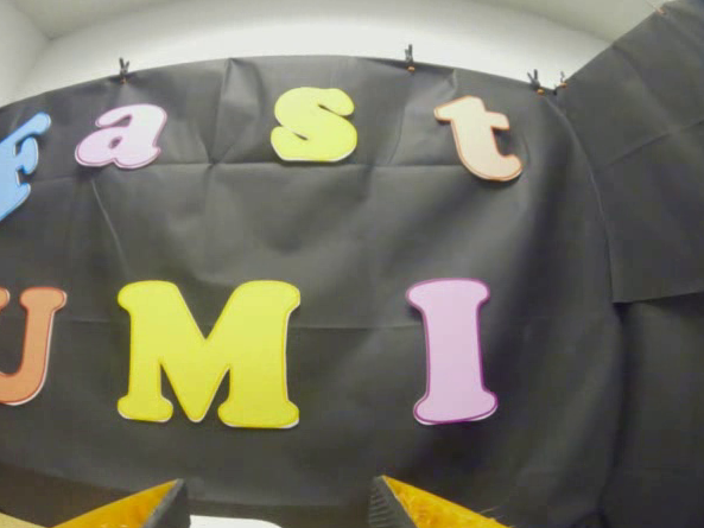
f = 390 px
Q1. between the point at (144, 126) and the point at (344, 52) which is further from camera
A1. The point at (344, 52).

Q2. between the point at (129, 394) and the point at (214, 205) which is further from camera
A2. The point at (214, 205).

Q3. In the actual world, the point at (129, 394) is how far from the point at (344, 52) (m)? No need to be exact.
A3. About 1.13 m.

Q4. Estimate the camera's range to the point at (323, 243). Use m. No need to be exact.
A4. About 0.74 m.

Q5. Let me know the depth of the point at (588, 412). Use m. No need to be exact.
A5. About 0.65 m.

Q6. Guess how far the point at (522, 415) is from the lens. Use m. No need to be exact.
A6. About 0.65 m.

